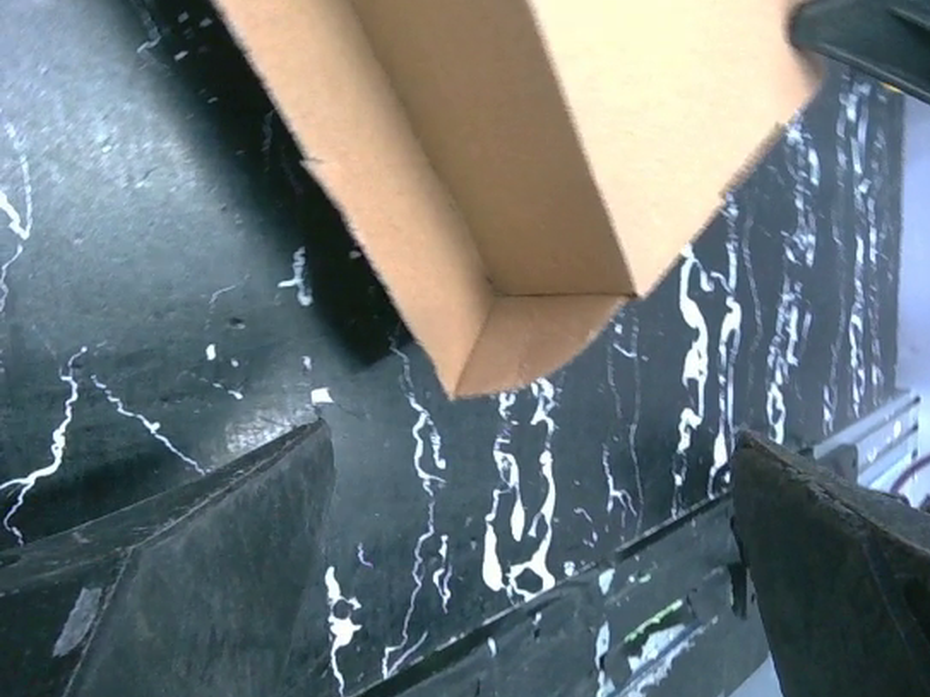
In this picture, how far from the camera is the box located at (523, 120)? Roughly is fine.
Its depth is about 184 millimetres.
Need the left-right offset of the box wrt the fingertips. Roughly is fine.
It's 2 millimetres left.
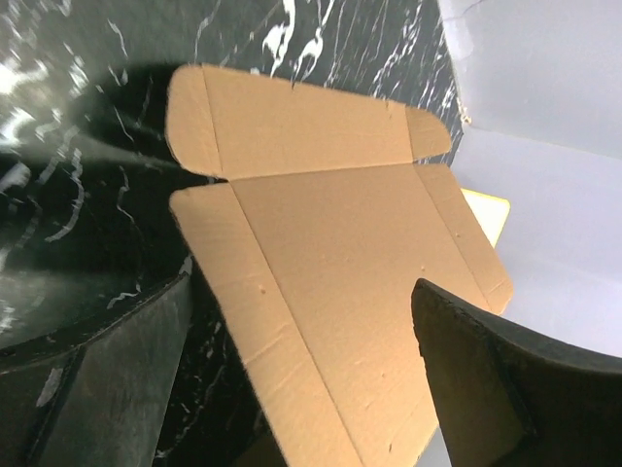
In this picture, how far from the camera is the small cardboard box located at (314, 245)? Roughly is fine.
Its depth is about 219 millimetres.
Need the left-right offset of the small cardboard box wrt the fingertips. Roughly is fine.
It's 7 millimetres right.
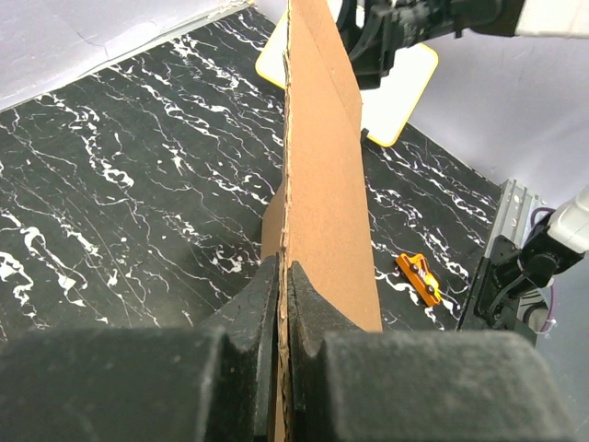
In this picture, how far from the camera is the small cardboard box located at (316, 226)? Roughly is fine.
Its depth is about 191 millimetres.
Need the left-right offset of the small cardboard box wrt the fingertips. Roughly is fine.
It's 16 millimetres right.
